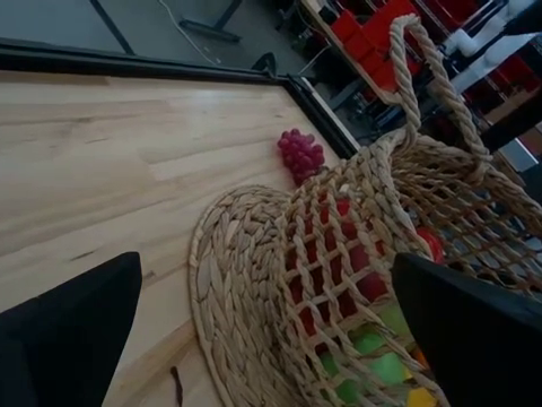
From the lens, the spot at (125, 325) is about 92 mm away.
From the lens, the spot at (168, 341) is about 283 mm away.
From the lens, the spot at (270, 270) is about 413 mm away.
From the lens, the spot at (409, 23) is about 343 mm away.
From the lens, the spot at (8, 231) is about 241 mm away.
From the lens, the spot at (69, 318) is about 66 mm away.
